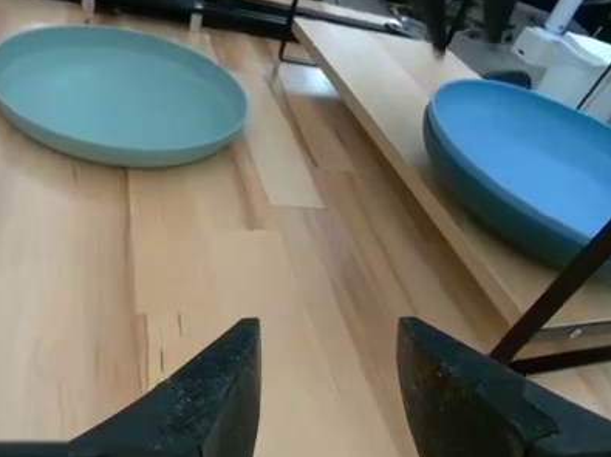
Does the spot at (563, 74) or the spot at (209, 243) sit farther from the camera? Looks like the spot at (563, 74).
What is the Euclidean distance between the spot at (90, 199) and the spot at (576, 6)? 175.7 in or so.
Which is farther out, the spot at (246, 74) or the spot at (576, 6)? The spot at (576, 6) is deeper.
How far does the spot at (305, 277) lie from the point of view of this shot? 11.9 in, roughly.
